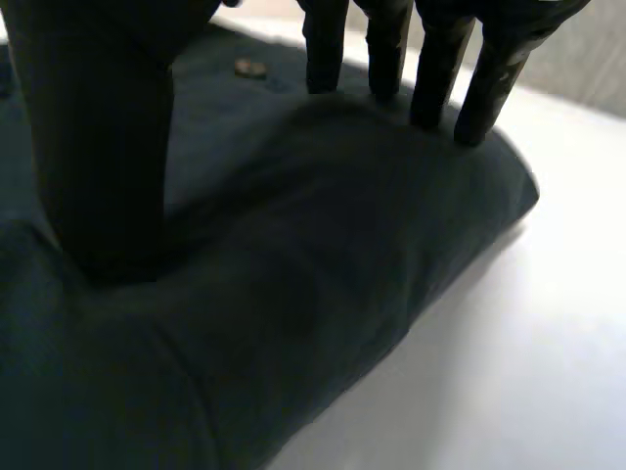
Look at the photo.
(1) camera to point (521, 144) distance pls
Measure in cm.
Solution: 44.0 centimetres
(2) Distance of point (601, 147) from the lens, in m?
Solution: 0.442 metres
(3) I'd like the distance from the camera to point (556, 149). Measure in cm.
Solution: 43.4 centimetres
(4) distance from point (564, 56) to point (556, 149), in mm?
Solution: 192 millimetres
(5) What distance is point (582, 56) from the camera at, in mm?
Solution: 515 millimetres
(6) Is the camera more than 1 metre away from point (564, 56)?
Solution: Nope
